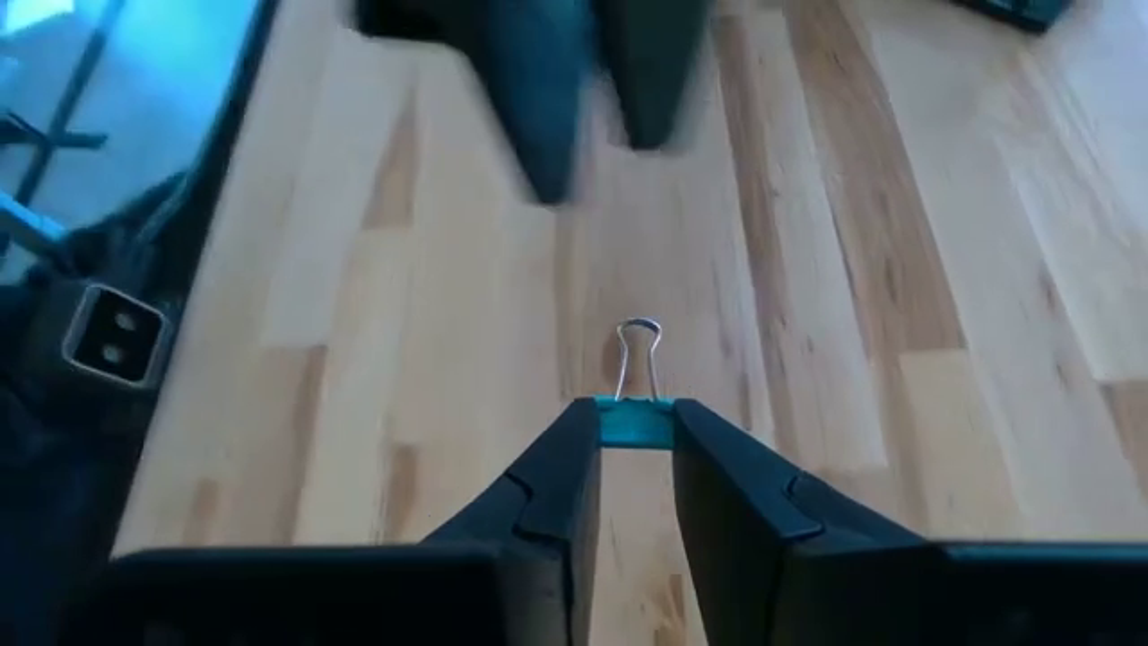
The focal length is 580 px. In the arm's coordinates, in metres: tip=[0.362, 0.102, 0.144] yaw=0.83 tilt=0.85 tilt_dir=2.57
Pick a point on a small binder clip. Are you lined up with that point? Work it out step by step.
Small binder clip: pixel (632, 404)
Where the gripper would land, going straight down: (640, 422)
Error right in the image ≈ -0.001 m
Error up in the image ≈ 0.003 m
Image right, in the arm's axes = (cos(yaw), sin(yaw)) = (cos(0.83), sin(0.83)) = (0.675, 0.738)
Image up, in the arm's axes = (-sin(yaw), cos(yaw)) = (-0.738, 0.675)
Move = error right × image right + error up × image up = -0.001 × (0.675, 0.738) + 0.003 × (-0.738, 0.675) = (-0.003, 0.001) m
Target = tip + move = (0.362, 0.102) + (-0.003, 0.001) = (0.359, 0.103) m
Length of the move = √((-0.003)² + 0.001²) = 0.003 m
Lined up (within 0.02 m)? 0.003 < 0.02, so yes
